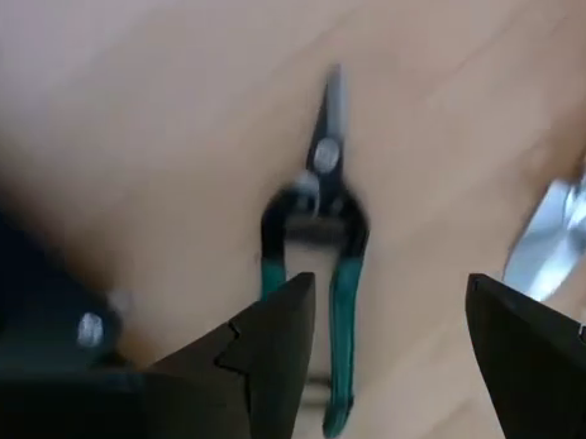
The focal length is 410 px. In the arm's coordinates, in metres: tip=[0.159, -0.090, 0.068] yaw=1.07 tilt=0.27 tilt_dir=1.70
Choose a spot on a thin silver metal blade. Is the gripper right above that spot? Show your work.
Thin silver metal blade: pixel (571, 215)
Spot straight below the gripper: (338, 229)
Offset right in the image ≈ 0.116 m
Offset up in the image ≈ 0.002 m
Image right, in the arm's axes = (cos(yaw), sin(yaw)) = (cos(1.07), sin(1.07)) = (0.480, 0.877)
Image up, in the arm's axes = (-sin(yaw), cos(yaw)) = (-0.877, 0.480)
Move = offset right * image right + offset up * image up = 0.116 * (0.480, 0.877) + 0.002 * (-0.877, 0.480) = (0.054, 0.103) m
Goal = tip + move = (0.159, -0.090) + (0.054, 0.103) = (0.213, 0.013) m
Distance to move = sqrt(0.054^2 + 0.103^2) = 0.116 m
Lined up (within 0.02 m)? 0.116 >= 0.02, so no
